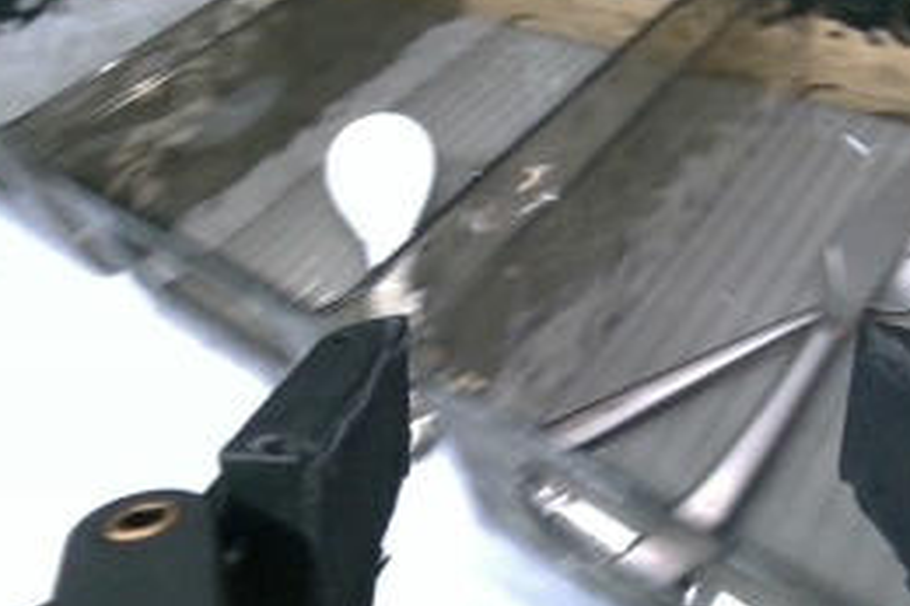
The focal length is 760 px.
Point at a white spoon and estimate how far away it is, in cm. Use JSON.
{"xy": [379, 155], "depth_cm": 32.4}
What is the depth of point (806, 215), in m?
0.298
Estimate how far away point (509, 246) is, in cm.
23.1
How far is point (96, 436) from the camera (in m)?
0.272
